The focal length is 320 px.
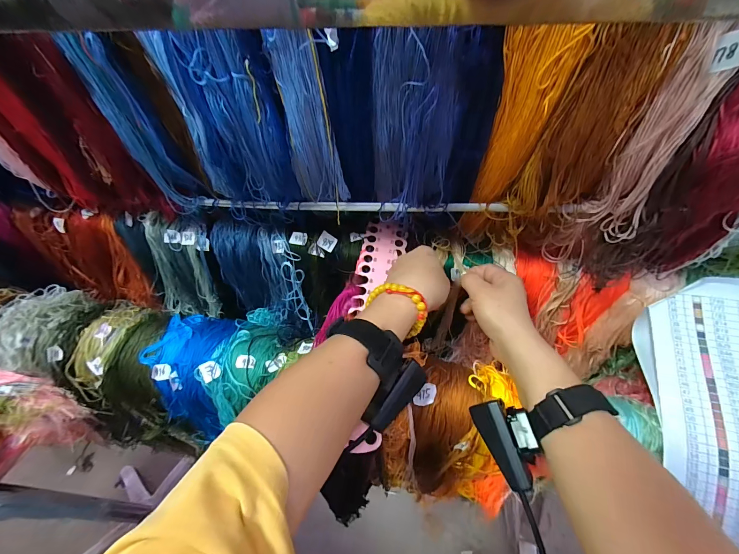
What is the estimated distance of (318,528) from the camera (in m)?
1.127

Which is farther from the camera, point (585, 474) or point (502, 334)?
point (502, 334)

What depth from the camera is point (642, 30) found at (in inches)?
8.15

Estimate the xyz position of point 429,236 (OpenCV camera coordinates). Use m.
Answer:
(0.080, -0.054, 0.423)

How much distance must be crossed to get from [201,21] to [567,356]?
841 mm

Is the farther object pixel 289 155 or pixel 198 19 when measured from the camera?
pixel 198 19

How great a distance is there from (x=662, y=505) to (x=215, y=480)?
0.266 metres

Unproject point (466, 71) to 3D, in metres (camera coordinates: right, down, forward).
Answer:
(0.071, -0.150, 0.234)

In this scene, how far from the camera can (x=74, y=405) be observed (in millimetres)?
443

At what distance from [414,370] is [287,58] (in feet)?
0.929

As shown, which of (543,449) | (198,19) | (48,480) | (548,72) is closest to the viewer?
(548,72)

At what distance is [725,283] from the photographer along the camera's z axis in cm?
34.0

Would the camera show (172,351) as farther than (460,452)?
Yes

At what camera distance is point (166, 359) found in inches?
15.12

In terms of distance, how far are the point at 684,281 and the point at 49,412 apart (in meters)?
0.819

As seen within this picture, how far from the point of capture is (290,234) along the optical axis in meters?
0.443

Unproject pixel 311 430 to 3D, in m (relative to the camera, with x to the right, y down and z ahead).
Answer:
(-0.036, 0.095, 0.198)

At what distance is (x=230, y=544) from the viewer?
153 mm

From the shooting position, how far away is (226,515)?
0.518ft

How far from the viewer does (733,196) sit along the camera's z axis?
250 mm

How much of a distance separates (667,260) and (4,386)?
0.786 m

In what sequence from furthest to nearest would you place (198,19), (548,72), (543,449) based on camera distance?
(198,19) → (543,449) → (548,72)

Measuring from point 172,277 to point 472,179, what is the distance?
0.484 m
